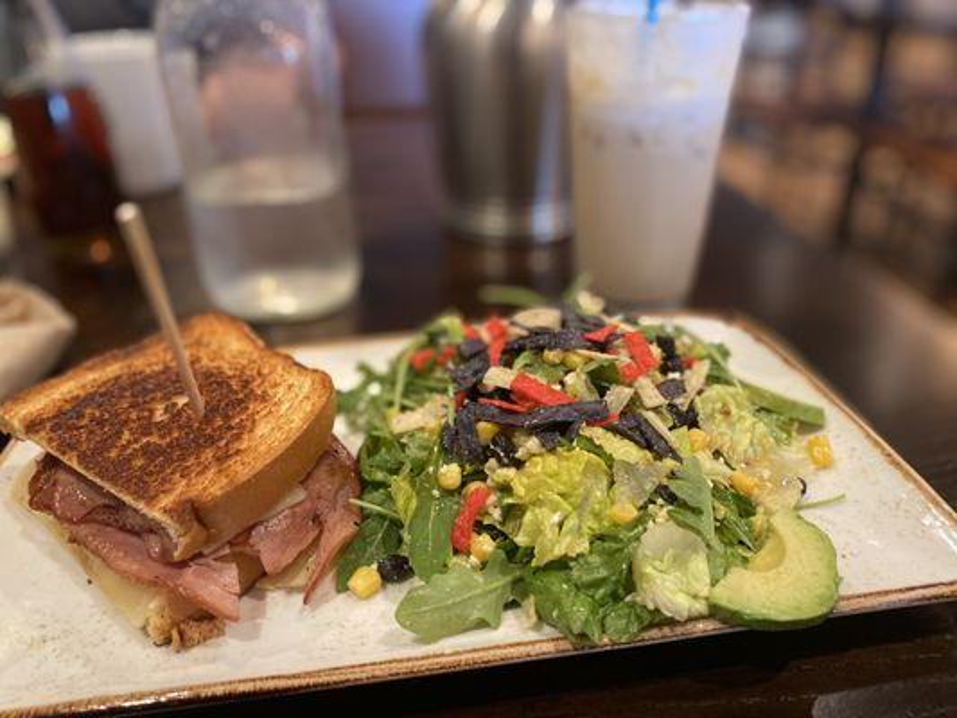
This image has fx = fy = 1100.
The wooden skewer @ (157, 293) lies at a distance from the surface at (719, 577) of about 0.203m.
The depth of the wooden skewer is 0.351m.
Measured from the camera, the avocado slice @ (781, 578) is 0.351m away.
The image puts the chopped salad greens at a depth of 0.381m.
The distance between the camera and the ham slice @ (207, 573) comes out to 0.366m.
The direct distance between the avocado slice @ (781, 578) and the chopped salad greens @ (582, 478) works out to 0.074m.
